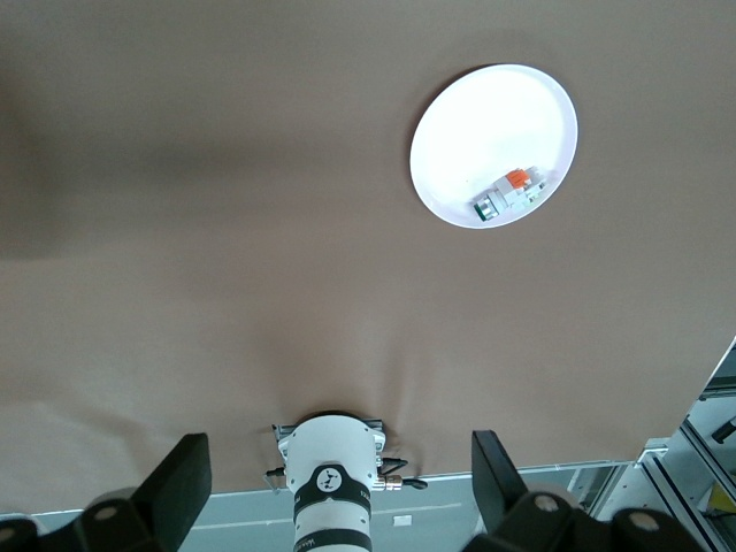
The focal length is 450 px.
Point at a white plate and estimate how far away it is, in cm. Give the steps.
Location: (501, 120)
Endpoints: (430, 209), (557, 83)
Apparent size = √((557 − 430)² + (209 − 83)²) = 179 px
Physical size ≈ 18.6 cm
Distance from the camera = focal length × physical size ÷ apparent size = 450 × 18.6 ÷ 179 = 46.8 cm
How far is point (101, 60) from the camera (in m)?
0.419
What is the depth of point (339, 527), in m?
0.615
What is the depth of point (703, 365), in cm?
75.5
